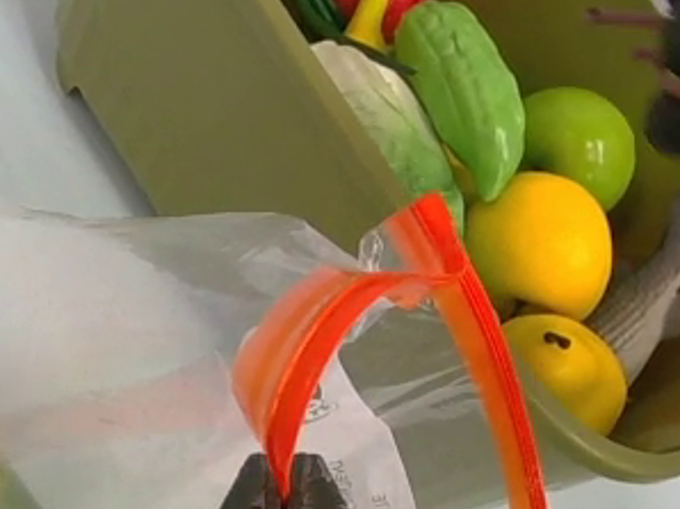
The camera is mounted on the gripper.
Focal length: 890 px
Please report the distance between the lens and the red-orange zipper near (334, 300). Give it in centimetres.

The distance from the camera to the red-orange zipper near (334, 300) is 14 cm.

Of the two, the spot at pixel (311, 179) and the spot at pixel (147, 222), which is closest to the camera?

Of the spot at pixel (311, 179) and the spot at pixel (147, 222), the lower depth value goes to the spot at pixel (311, 179).

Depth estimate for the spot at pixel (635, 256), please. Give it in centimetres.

In this image, the depth of the spot at pixel (635, 256) is roughly 52 cm.

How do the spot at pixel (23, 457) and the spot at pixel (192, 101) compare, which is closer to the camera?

Measured from the camera, the closer of the spot at pixel (23, 457) and the spot at pixel (192, 101) is the spot at pixel (23, 457).

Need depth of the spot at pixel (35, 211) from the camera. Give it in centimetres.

The estimated depth of the spot at pixel (35, 211) from the camera is 42 cm.

